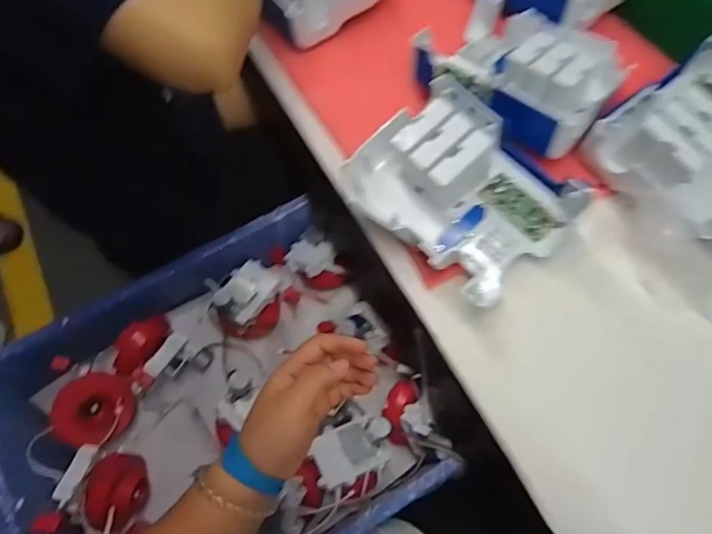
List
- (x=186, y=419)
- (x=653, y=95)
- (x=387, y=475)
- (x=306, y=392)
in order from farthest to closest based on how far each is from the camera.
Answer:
(x=186, y=419) > (x=387, y=475) > (x=653, y=95) > (x=306, y=392)

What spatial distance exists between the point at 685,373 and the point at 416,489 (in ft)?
0.94

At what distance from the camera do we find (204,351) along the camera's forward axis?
2.177 feet

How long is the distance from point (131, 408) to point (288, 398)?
394mm

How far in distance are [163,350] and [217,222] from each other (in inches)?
10.71

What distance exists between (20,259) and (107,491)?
0.97 m

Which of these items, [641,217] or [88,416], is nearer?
[641,217]

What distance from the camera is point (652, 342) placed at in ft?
1.26

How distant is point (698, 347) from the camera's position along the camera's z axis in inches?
14.47

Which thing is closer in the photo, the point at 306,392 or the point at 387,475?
the point at 306,392

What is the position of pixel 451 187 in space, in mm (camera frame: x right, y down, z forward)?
(92, -75, 449)

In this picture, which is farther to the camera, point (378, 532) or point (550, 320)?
point (378, 532)

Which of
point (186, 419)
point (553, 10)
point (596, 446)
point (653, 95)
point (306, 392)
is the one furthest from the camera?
point (186, 419)

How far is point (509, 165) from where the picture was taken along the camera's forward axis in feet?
1.44

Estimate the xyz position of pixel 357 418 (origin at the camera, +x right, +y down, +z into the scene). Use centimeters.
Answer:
(0.3, 18.7, 58.0)

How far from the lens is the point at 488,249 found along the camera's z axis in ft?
1.37

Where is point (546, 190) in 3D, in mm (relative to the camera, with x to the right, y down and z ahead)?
(173, -69, 422)

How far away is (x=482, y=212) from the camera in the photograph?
426 millimetres

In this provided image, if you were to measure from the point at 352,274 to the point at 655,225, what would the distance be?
38.8 cm

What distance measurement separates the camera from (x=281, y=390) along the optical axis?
34.6 cm

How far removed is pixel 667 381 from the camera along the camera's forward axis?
374 mm

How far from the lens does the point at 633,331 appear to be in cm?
39.3

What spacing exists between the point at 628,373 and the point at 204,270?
53.7 cm
